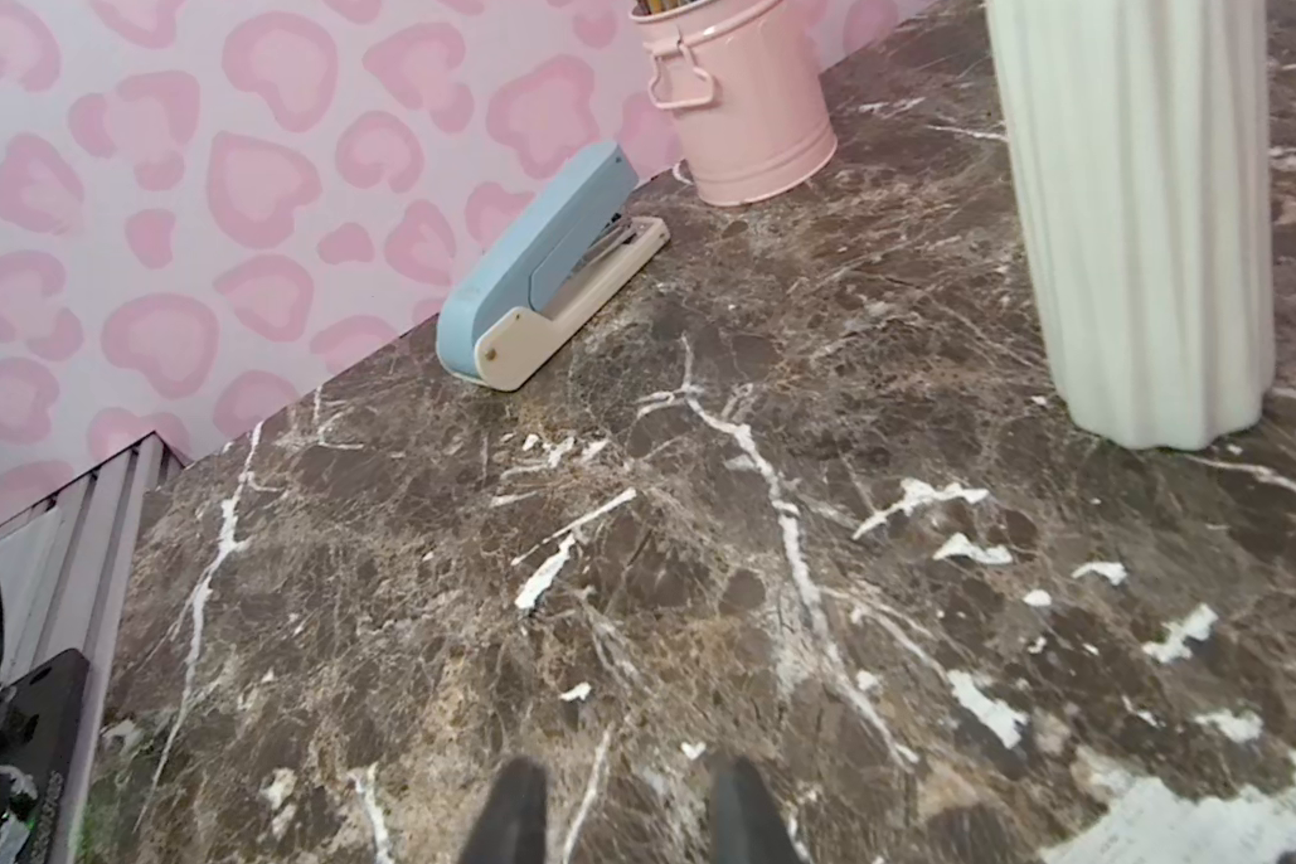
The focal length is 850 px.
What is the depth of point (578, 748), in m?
0.254
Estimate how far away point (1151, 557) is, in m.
0.229
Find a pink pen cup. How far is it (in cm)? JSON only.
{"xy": [733, 82], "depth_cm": 46.6}
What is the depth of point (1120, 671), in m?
0.209
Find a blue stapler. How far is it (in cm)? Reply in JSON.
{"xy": [566, 255], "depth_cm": 45.5}
